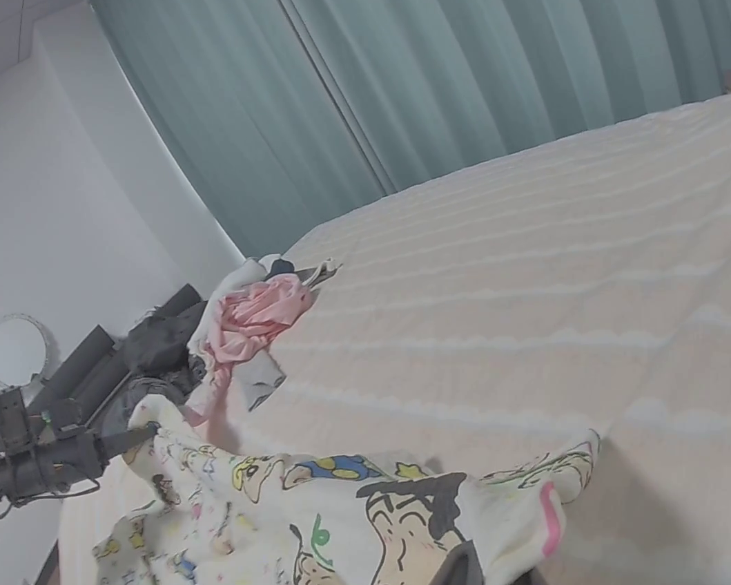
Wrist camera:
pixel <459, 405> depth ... 0.255 m.
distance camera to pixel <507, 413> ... 0.219 m.
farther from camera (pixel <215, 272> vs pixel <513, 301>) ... Pixel <215, 272>.
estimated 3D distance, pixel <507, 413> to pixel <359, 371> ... 0.201 m.
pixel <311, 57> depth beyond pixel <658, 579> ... 1.408 m.
